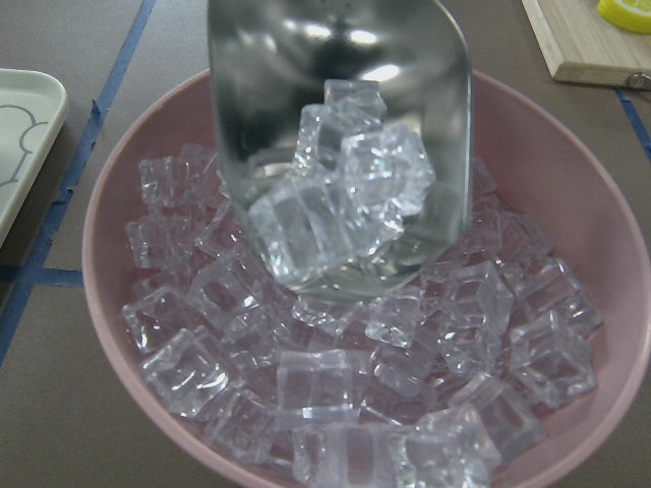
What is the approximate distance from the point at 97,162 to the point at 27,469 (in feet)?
0.585

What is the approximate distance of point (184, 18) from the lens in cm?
39.1

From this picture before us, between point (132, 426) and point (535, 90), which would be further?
point (535, 90)

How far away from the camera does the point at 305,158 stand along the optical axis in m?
0.186

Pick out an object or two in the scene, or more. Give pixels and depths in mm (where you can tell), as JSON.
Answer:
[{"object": "pink bowl", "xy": [554, 182], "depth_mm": 219}, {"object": "scoop", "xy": [305, 60]}]

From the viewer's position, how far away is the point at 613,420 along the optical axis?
0.141 metres

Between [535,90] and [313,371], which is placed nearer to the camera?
[313,371]

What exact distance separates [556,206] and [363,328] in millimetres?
108

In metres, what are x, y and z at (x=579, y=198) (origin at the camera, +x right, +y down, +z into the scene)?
(0.112, -0.021, 0.209)

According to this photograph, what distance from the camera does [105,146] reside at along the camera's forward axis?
30.6cm

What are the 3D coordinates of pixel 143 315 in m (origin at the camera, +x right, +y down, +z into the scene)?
(-0.064, 0.024, 0.166)

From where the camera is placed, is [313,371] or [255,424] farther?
[313,371]

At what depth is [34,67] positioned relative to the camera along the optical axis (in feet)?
1.123

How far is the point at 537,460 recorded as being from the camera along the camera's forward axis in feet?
0.482

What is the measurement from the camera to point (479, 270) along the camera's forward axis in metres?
0.207

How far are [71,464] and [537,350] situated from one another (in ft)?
0.666

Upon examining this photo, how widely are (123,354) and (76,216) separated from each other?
169 millimetres

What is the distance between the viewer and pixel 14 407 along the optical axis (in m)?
0.215
